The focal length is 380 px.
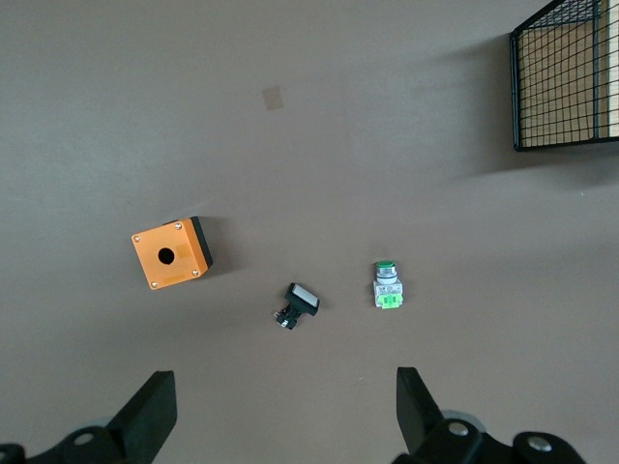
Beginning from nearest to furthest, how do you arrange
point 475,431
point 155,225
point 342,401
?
point 475,431 → point 155,225 → point 342,401

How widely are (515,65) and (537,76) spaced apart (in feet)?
0.110

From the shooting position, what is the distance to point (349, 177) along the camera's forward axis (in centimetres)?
52.6

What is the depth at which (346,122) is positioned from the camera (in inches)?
20.23

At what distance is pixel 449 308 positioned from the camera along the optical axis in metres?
0.559

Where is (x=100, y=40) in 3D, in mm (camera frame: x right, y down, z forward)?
(-284, -262, 496)

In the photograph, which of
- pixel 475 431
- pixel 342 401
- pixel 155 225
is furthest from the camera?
pixel 342 401

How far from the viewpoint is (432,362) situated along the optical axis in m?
0.574

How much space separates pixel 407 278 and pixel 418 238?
0.203ft

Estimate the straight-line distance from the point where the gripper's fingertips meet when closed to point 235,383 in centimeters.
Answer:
46.1

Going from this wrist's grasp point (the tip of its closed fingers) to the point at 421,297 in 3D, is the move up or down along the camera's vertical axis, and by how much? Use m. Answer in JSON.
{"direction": "down", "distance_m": 0.028}

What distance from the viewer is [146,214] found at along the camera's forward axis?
21.08 inches

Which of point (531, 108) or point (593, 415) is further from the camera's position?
point (593, 415)

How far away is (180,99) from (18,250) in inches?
12.93

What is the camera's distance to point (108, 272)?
550 millimetres

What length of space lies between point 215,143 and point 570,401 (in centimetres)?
66.8

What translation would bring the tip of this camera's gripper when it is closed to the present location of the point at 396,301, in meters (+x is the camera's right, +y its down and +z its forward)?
(0.128, 0.029, 0.364)

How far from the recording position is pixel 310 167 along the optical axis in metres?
0.524

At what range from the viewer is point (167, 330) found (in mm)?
565

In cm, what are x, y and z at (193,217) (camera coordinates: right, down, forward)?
(-16.9, -2.7, 53.5)

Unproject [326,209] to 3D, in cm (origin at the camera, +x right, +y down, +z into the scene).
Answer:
(2.0, -3.8, 53.4)

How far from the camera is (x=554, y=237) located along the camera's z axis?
54.0 cm

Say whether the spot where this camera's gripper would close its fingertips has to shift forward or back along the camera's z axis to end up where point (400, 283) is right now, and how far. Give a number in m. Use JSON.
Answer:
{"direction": "forward", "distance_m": 0.362}

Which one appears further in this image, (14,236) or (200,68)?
(14,236)

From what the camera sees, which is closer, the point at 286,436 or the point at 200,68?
the point at 200,68

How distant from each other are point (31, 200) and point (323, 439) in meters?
0.568

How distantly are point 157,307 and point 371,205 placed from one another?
1.156 ft
